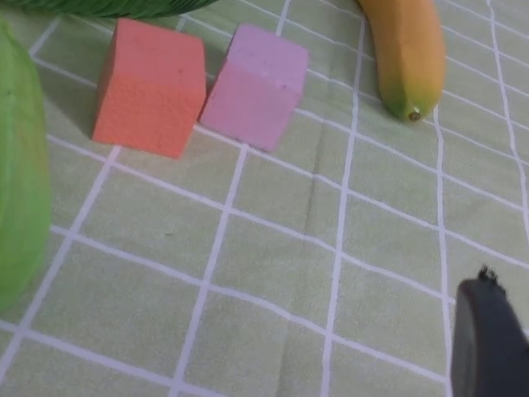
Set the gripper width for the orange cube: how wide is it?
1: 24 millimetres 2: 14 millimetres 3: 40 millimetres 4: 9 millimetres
3: 40 millimetres
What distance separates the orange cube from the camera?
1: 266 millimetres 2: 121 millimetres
1: 266 millimetres
